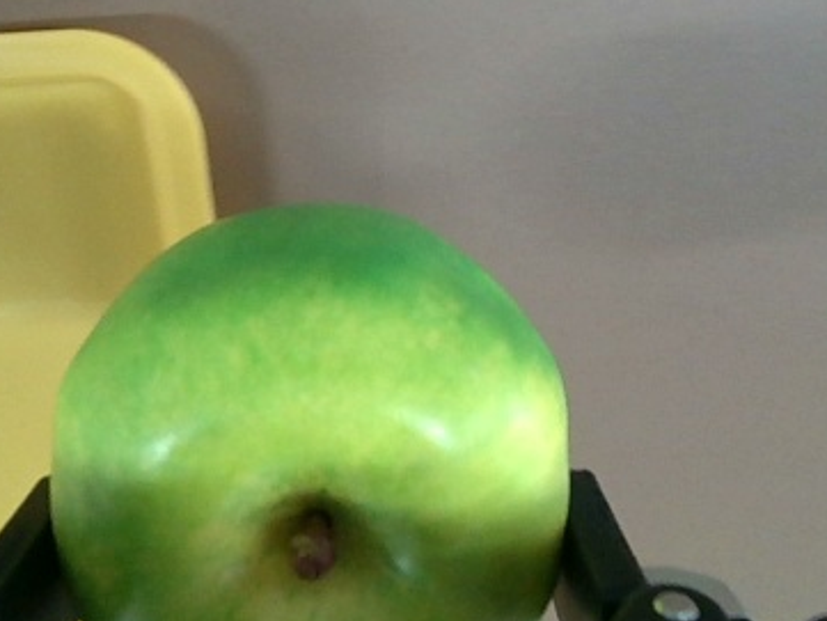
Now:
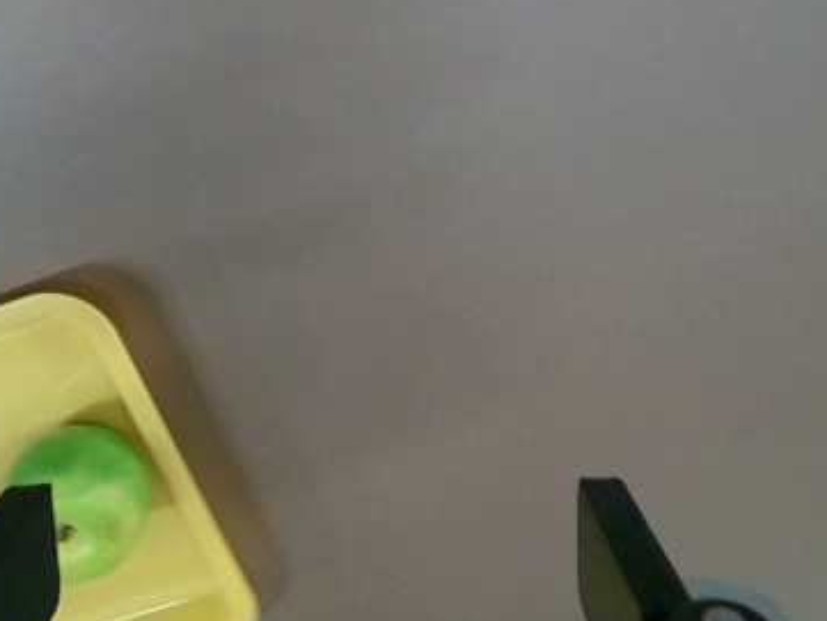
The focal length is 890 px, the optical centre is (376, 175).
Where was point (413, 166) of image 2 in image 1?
[737, 7]
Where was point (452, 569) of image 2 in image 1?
hidden
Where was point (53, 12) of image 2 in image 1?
out of view
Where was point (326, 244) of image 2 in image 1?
[557, 93]
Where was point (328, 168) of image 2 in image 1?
out of view
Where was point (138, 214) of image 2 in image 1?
out of view
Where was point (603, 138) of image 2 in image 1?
out of view
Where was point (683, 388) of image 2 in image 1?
out of view
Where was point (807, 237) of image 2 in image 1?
out of view
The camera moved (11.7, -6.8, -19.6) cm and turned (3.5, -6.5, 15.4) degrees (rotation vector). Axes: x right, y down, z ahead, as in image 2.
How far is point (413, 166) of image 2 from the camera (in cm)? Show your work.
Match in image 1: (737, 7)
Lens distortion: small
Corrected for the turn = (737, 7) rotated by (-3.5, 6.5, -15.4) degrees = (800, -52)
Parallax in x = 800 - 413 = 387 px
Pixels from centre = 800 - 376 = 424 px
Depth = (focal length × move right - pixels from centre × move ahead) / parallax = (890 × 11.7 - 424 × (-19.6)) / 387 = (10413 - (-8310.4)) / 387 = 18723.4 / 387 = 48.4 cm
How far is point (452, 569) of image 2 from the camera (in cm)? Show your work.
Match in image 1: hidden, so can't triangulate
Depth ≈ 57.0 cm
